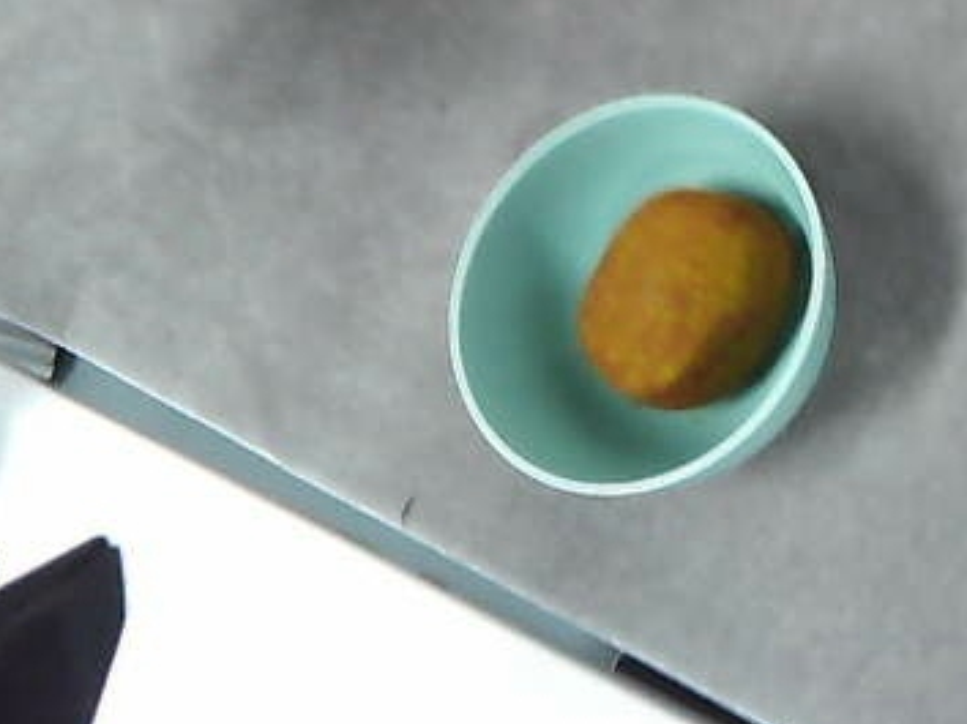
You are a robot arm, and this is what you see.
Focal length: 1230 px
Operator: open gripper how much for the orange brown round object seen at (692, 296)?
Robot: Probably around 2.3 in.
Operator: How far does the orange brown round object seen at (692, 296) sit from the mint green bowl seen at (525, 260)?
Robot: ~2.5 in
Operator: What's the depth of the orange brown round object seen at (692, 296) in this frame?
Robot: The camera is 13.9 in from the orange brown round object seen at (692, 296).
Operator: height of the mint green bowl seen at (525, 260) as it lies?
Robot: Its top is 2.2 in up.
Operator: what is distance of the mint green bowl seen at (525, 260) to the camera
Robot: 15.5 in from the camera.
